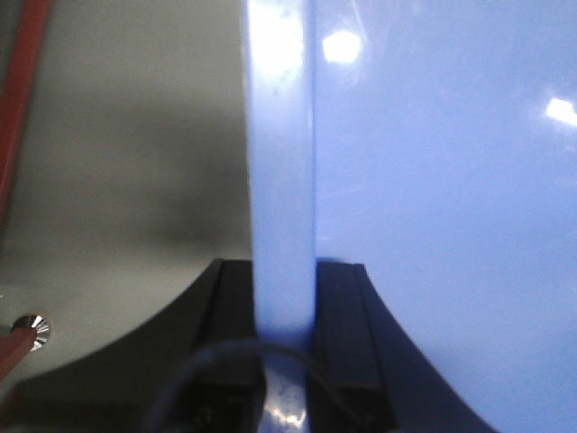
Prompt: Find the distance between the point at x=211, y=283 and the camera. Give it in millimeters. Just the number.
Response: 97

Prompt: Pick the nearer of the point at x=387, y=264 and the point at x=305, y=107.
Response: point at x=305, y=107

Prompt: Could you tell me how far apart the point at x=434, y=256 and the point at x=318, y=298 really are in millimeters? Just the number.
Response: 88

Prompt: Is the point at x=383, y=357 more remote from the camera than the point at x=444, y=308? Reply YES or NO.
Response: NO

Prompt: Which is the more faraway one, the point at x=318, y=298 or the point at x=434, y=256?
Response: point at x=434, y=256

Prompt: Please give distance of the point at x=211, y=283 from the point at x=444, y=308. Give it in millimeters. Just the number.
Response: 112

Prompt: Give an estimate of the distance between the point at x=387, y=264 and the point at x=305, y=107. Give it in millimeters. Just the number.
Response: 105

